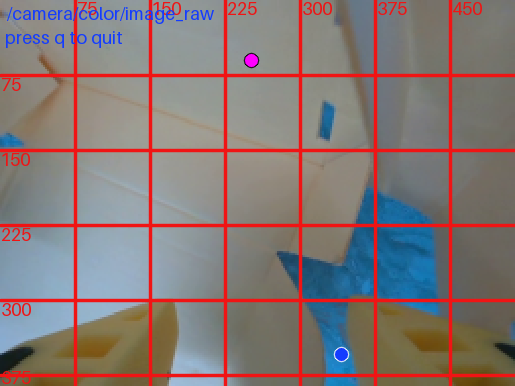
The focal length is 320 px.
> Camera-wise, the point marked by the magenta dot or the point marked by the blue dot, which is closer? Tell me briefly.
The point marked by the magenta dot sits closer.
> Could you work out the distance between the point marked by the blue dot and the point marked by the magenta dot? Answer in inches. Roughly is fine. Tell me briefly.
Looks like 7 inches.
